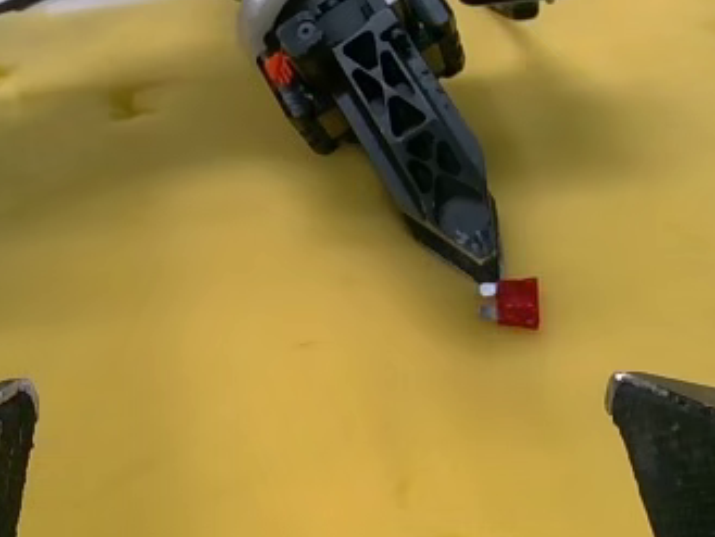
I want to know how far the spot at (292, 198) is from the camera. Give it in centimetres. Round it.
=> It's about 31 centimetres away.
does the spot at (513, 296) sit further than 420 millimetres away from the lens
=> Nope
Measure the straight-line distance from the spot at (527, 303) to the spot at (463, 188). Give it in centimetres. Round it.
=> About 4 centimetres, straight-line.
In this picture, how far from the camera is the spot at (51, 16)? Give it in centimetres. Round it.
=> I'd say 38 centimetres.
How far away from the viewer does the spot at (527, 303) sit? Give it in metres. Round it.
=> Depth: 0.27 metres.
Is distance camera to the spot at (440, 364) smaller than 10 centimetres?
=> Nope
